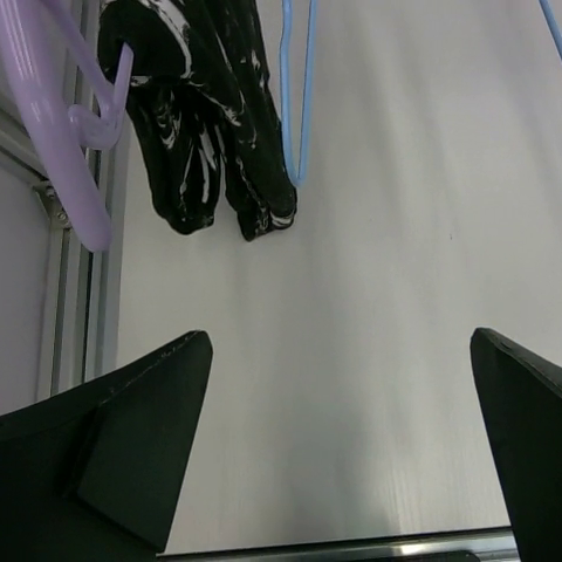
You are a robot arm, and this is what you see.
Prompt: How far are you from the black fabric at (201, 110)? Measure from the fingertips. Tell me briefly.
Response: The distance from the fingertips to the black fabric at (201, 110) is 0.219 meters.

